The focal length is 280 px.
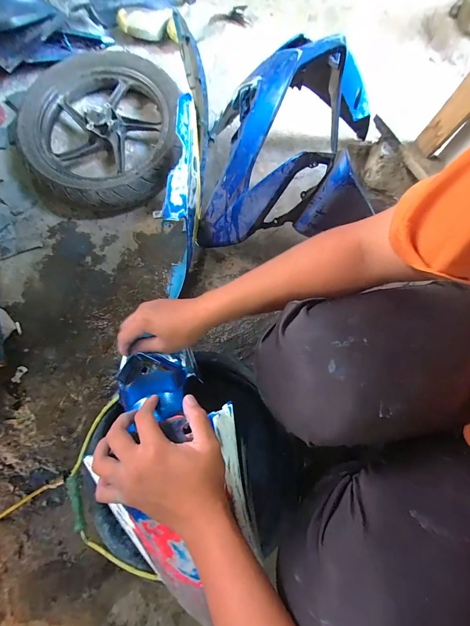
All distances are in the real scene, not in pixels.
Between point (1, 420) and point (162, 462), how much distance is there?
65.7 cm

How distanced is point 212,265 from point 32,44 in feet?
2.977

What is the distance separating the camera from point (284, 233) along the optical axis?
0.759 m

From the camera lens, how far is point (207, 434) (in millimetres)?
306

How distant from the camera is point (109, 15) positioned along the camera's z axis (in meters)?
0.950

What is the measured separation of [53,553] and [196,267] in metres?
0.738

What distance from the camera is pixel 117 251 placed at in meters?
0.794

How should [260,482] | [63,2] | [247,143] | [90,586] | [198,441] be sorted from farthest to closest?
1. [63,2]
2. [90,586]
3. [247,143]
4. [260,482]
5. [198,441]

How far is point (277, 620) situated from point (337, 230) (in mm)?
378

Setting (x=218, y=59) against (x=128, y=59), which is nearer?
(x=128, y=59)

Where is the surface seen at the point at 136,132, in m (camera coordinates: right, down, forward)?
(-0.299, -0.548, 0.855)

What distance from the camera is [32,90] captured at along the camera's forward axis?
3.002 ft

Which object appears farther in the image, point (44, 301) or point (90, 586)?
point (44, 301)

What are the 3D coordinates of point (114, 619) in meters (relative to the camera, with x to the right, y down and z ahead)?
(-0.255, 0.650, 0.597)

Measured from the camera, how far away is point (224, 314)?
376 mm

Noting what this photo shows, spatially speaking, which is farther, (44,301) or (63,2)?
(63,2)

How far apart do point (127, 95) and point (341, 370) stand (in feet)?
3.549

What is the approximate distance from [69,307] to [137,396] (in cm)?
51.2

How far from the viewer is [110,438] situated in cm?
31.1

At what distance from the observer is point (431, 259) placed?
0.252 metres

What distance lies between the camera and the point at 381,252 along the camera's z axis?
0.326 m

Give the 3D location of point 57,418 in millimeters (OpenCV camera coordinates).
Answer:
(-438, 261, 696)

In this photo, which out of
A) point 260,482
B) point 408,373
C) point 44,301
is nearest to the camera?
point 408,373
